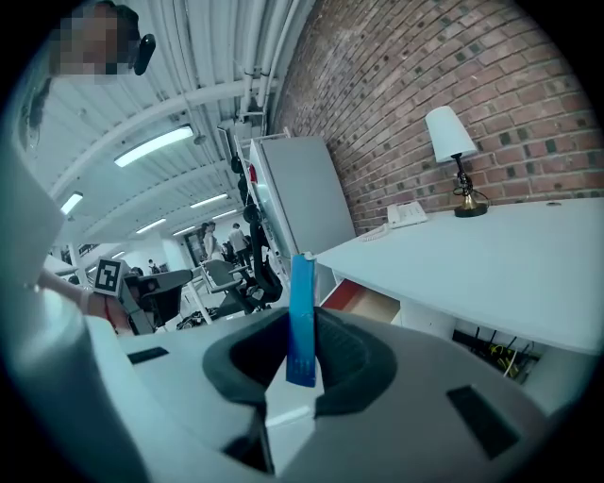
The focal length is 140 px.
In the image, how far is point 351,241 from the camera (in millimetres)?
598

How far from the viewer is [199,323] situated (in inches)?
61.11

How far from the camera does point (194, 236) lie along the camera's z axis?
3764mm

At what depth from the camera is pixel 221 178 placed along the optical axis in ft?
10.448

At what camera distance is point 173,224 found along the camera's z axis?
3.350 metres

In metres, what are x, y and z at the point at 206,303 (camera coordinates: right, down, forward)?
(-1.963, 1.334, 2.483)

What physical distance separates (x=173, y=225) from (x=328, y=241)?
4.654 meters

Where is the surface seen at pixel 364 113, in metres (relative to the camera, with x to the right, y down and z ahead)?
(0.377, -0.742, 0.634)

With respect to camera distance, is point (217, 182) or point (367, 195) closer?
point (367, 195)

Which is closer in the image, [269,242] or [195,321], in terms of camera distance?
[269,242]

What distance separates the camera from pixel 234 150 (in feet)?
7.450

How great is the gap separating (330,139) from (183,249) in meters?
5.141

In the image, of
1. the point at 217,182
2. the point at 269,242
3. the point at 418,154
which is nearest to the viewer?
the point at 418,154

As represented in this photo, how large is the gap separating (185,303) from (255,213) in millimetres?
3044

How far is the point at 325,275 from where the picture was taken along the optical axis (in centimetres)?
96.6

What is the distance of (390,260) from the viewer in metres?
0.308

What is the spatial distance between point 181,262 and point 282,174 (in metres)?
4.932

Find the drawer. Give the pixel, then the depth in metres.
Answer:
[363, 300], 0.509 metres
